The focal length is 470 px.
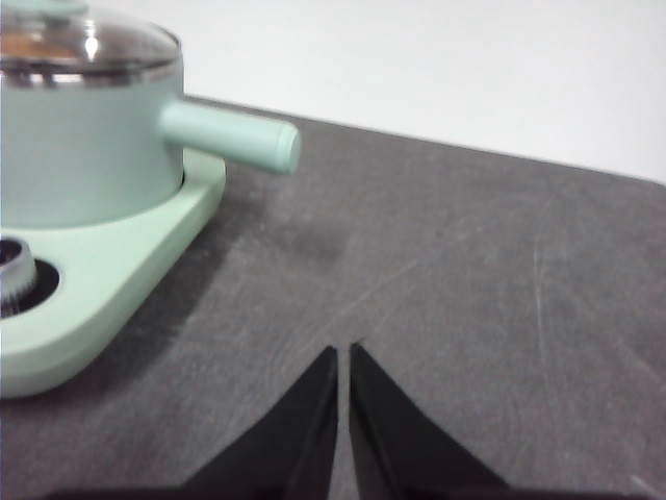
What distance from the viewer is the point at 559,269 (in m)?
0.433

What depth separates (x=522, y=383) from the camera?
302mm

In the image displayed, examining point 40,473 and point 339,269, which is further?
point 339,269

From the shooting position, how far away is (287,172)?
28.7 cm

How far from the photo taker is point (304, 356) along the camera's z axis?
294mm

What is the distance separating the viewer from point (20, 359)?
0.200 m

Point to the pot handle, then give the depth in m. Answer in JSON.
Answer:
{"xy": [233, 132], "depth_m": 0.281}

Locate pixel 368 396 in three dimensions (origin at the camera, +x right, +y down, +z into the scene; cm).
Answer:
(0.5, 2.9, 9.3)

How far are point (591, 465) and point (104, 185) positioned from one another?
316 mm

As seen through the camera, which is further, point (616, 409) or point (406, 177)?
point (406, 177)

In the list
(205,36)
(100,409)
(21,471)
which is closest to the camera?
(21,471)

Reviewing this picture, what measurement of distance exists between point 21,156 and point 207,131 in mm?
97

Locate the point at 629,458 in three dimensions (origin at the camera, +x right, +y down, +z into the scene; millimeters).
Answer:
(162, 118, 264)

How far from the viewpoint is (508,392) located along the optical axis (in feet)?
0.966

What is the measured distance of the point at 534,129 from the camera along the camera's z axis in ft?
2.209

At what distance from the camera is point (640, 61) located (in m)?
0.612

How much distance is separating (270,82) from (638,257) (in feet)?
1.720

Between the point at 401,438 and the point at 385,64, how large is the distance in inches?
25.60
